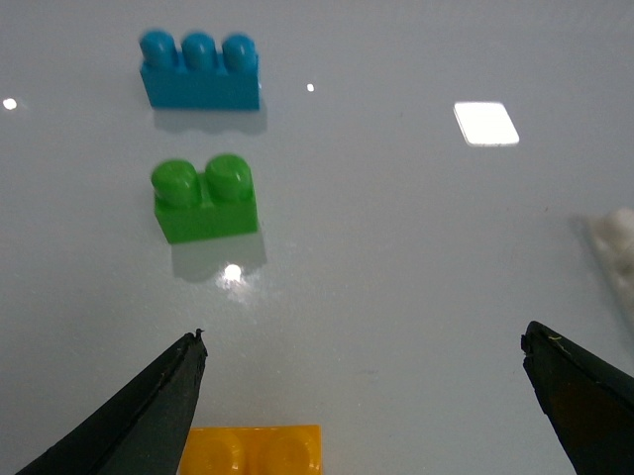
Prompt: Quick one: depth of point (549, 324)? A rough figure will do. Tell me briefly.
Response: From the lens, point (549, 324) is about 271 millimetres away.

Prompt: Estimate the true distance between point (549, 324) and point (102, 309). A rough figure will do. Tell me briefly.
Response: From point (549, 324) to point (102, 309) it is 298 millimetres.

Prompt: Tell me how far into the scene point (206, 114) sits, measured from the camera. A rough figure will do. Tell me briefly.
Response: Point (206, 114) appears at a camera distance of 349 millimetres.

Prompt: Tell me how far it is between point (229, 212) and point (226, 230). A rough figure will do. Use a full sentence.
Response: The vector from point (229, 212) to point (226, 230) has a length of 21 millimetres.

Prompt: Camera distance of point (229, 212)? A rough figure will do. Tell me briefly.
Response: Point (229, 212) is at a depth of 258 millimetres.

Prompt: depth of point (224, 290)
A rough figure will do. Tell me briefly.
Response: The scene depth at point (224, 290) is 264 millimetres.

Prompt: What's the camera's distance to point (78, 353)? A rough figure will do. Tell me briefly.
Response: The scene depth at point (78, 353) is 234 millimetres.

